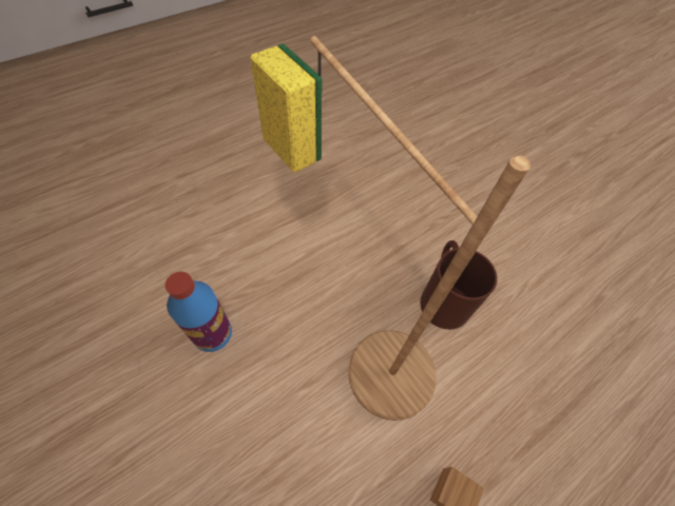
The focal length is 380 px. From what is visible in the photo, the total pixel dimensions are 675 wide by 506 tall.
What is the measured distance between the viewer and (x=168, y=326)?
58.1cm

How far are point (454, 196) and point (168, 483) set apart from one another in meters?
0.49

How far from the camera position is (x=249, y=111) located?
85.1 cm

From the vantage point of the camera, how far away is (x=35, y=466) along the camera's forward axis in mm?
479

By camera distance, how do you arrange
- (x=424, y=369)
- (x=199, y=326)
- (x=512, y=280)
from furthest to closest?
(x=512, y=280), (x=424, y=369), (x=199, y=326)

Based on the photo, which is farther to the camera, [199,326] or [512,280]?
[512,280]

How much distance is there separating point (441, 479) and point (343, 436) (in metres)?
0.13

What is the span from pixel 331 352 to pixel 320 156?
310 mm

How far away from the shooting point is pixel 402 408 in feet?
1.70

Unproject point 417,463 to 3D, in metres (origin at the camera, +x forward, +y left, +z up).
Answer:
(0.497, -0.103, -0.273)

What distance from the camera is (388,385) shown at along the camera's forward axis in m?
0.53

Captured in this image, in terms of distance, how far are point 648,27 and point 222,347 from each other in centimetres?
144.7

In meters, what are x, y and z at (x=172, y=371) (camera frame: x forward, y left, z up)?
(0.546, 0.236, -0.169)

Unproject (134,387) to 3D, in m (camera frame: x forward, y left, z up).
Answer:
(0.533, 0.283, -0.187)

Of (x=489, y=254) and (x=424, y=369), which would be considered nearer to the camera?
(x=424, y=369)

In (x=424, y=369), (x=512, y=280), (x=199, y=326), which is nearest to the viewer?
(x=199, y=326)

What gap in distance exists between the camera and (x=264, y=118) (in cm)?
36.4

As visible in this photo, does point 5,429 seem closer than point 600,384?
Yes

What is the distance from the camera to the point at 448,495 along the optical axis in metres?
0.45

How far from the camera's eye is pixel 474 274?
578 millimetres

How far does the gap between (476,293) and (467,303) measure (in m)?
0.09

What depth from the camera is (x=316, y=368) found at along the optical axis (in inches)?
21.92

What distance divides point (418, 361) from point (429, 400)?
0.05 m
